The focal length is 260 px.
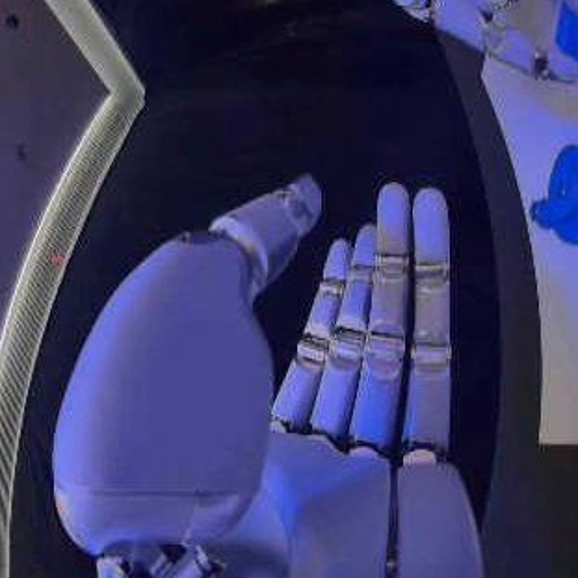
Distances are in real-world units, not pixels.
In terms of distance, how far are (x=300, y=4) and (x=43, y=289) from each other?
179.8 cm

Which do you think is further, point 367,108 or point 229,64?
point 229,64

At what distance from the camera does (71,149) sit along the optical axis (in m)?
0.96

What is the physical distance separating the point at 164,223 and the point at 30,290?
793 mm

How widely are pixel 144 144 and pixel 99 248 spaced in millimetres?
521

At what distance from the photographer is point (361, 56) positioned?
885mm

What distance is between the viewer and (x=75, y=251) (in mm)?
969

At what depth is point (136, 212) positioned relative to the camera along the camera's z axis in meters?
0.93

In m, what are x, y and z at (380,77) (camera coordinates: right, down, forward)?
(0.374, -0.653, 0.820)

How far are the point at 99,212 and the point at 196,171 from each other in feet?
1.97

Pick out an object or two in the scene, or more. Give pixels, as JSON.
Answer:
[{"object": "blue disc", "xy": [573, 190]}]

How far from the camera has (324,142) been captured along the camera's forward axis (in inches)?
31.26

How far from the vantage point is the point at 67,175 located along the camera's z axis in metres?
0.94

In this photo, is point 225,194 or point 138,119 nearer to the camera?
point 225,194

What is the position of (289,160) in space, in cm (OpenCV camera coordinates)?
(0.5, -34.7, 80.8)

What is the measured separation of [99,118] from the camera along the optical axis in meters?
1.07

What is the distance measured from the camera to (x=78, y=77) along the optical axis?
0.94 meters
